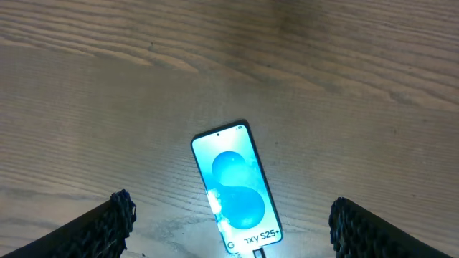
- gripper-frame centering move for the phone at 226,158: left by 5 millimetres; down by 88 millimetres
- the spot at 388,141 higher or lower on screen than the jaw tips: higher
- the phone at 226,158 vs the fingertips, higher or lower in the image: higher
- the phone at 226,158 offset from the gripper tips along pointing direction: 174 millimetres
